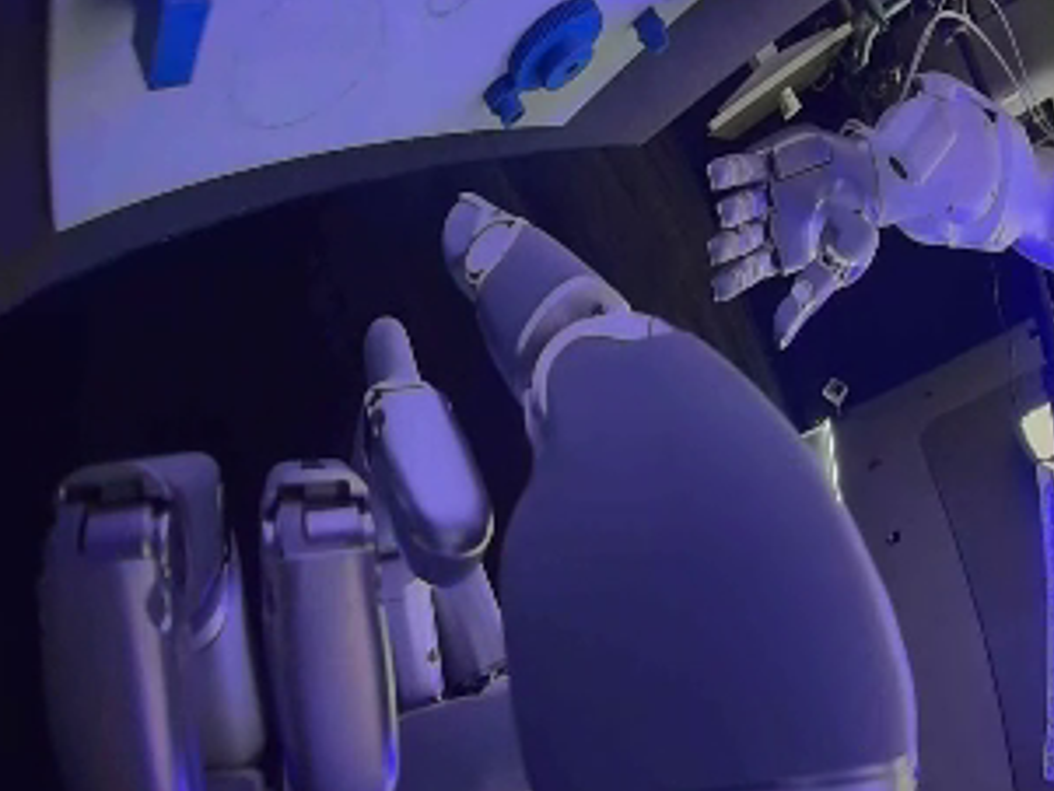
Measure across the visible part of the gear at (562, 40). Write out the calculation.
Actual size ≈ 5.8 cm
Edges: (517, 86), (596, 7)
Size in the image = √((596 − 517)² + (86 − 7)²) = 112 px
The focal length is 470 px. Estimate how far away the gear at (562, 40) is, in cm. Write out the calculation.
Distance = focal length × actual size ÷ size in the image = 470 × 5.8 ÷ 112 = 24.3 cm
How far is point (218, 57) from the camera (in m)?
0.115
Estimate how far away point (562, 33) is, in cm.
22.3
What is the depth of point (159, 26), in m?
0.068
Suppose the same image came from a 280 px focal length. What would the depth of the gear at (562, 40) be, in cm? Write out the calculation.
Distance = focal length × actual size ÷ size in the image = 280 × 5.8 ÷ 112 = 14.5 cm
